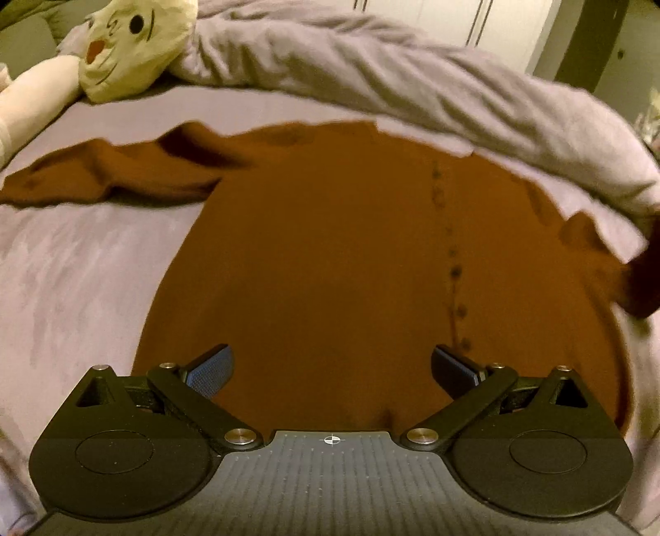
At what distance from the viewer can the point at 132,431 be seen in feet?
0.176

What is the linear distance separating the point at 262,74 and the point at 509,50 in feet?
6.573

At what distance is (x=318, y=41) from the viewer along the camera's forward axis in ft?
1.433

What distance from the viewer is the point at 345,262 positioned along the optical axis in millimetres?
255

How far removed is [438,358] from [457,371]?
0.056 feet

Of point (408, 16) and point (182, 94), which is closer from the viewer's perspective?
point (182, 94)

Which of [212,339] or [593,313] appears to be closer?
[212,339]

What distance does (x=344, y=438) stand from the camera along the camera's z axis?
0.060 meters

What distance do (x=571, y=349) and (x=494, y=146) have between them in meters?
0.392

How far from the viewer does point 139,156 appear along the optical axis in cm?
31.1

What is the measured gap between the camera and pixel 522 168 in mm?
461

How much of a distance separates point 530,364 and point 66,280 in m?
0.418

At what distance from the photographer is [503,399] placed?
7.7 cm

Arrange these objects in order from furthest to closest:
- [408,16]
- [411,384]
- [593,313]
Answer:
1. [408,16]
2. [593,313]
3. [411,384]

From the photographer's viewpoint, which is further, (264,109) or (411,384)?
(264,109)

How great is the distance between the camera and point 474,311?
0.241 m

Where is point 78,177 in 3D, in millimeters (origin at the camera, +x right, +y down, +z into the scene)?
(-313, -119, 272)

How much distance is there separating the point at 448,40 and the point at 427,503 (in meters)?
2.313

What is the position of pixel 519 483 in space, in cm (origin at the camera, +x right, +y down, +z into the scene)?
(3.6, 4.0, 4.0)

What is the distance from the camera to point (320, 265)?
0.250 metres

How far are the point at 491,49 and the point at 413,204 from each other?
2.093 m

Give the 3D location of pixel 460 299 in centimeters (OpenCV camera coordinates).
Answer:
(11.0, 2.2, 24.7)

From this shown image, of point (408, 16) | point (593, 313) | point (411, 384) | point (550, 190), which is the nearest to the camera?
point (411, 384)
